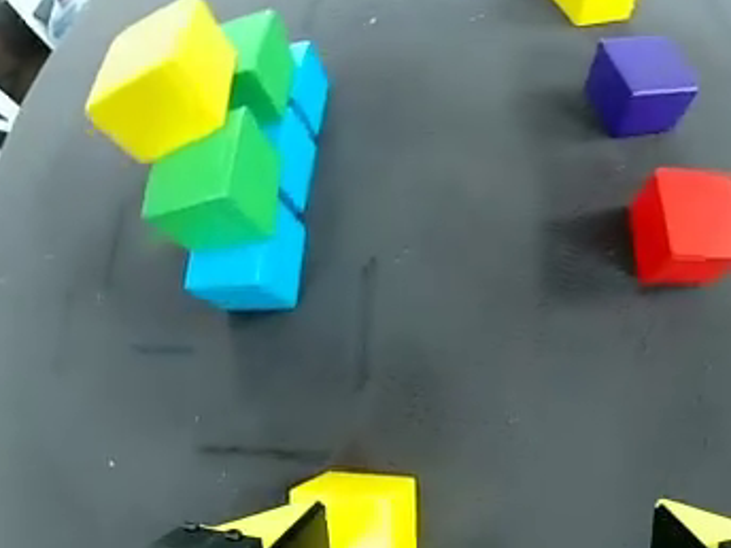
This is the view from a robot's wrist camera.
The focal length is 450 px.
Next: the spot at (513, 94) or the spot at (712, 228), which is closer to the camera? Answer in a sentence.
Of the spot at (712, 228) and the spot at (513, 94), the one nearer the lens is the spot at (712, 228).
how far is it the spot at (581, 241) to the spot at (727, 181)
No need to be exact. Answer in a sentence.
Going straight from the spot at (581, 241) to the spot at (727, 181) covers 6 cm.
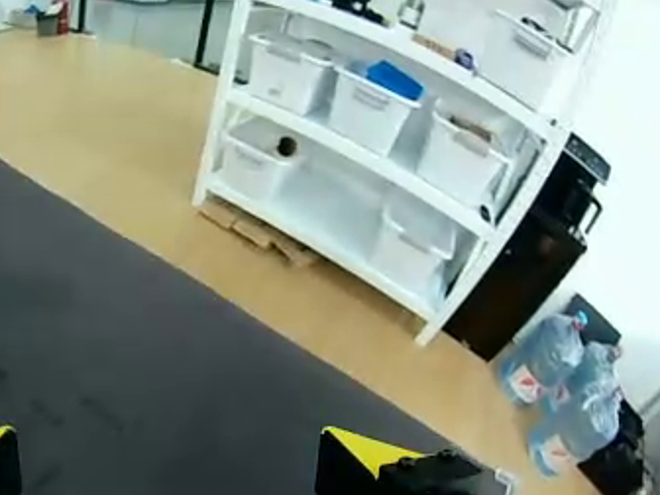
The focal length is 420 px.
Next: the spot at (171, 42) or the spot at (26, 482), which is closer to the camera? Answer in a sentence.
Of the spot at (26, 482) and the spot at (171, 42), the one nearer the lens is the spot at (26, 482).
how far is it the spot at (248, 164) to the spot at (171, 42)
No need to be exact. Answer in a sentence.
Going straight from the spot at (248, 164) to the spot at (171, 42) covers 239 cm.
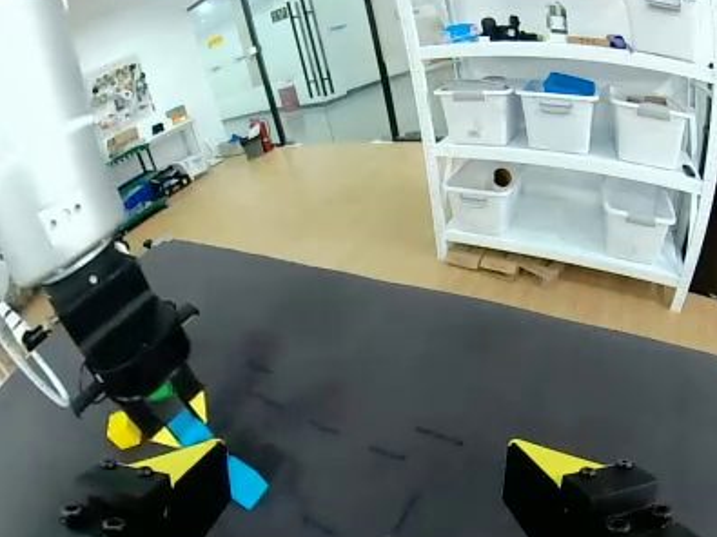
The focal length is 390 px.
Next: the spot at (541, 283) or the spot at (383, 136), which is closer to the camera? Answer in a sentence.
Of the spot at (383, 136) and the spot at (541, 283), the one nearer the lens is the spot at (541, 283).
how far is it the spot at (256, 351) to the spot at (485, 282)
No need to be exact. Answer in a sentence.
Going straight from the spot at (256, 351) to the spot at (485, 282) covers 135 cm.
